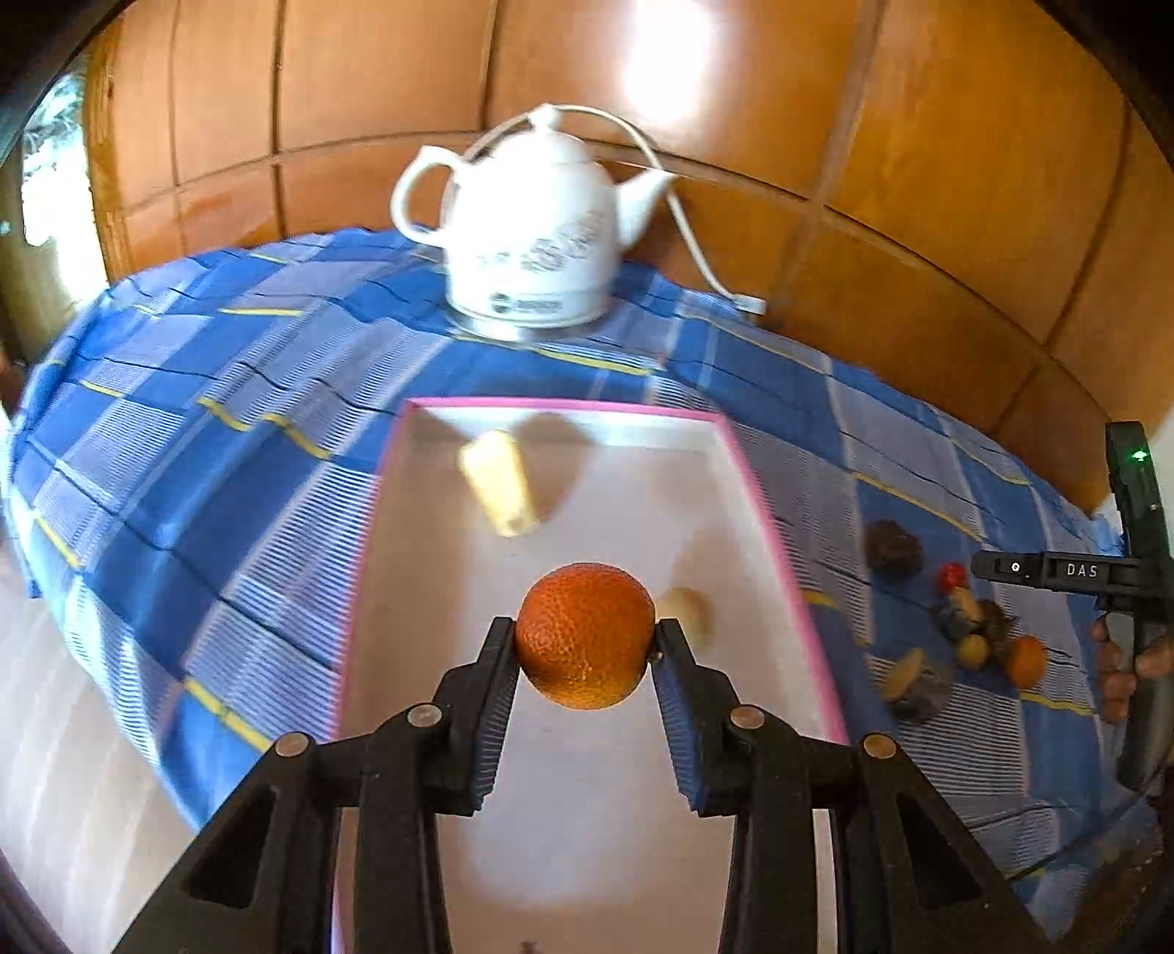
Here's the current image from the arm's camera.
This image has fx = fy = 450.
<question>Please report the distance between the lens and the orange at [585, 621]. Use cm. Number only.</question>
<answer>10.3</answer>
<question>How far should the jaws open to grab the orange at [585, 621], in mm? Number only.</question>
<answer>33</answer>
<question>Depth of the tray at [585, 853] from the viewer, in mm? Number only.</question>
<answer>132</answer>
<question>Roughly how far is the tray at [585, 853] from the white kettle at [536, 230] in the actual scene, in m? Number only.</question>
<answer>0.366</answer>
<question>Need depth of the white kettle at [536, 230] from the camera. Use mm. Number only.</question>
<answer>281</answer>
